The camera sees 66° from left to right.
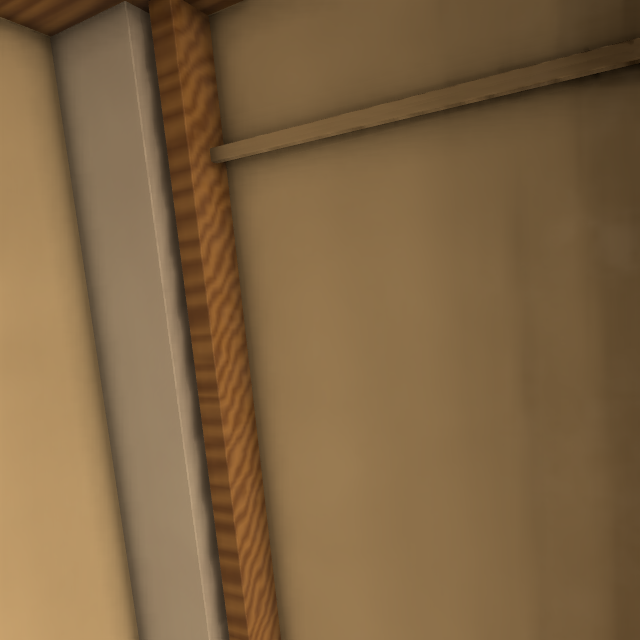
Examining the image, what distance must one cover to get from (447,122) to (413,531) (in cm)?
40.4

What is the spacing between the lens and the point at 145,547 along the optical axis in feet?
1.958

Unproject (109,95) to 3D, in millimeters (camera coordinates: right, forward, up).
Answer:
(-223, 523, 238)

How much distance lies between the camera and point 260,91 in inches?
20.65

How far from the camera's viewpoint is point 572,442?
1.417 ft

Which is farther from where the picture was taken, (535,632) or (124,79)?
(124,79)

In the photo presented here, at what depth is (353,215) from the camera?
496 mm

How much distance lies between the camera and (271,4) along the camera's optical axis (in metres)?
0.505

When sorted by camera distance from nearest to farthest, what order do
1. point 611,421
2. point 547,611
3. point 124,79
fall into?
point 611,421 → point 547,611 → point 124,79

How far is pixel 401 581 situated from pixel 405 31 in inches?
21.58

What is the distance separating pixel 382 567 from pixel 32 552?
1.207 ft

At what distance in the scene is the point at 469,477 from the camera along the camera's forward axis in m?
0.478

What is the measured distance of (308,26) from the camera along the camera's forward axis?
0.490m

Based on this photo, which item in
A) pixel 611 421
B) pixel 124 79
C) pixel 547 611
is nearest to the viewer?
pixel 611 421

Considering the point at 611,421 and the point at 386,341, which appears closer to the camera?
the point at 611,421

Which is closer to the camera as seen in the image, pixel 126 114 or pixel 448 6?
pixel 448 6

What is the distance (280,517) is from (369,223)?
36.1 cm

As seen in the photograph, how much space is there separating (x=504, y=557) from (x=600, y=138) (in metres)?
0.384

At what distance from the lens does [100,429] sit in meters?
0.589

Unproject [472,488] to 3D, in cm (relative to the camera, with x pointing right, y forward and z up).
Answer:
(14.8, 47.9, -16.3)

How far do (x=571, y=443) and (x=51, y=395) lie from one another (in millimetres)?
523

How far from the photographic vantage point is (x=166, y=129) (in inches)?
20.21

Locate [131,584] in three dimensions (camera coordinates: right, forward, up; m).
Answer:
(-0.236, 0.619, -0.332)
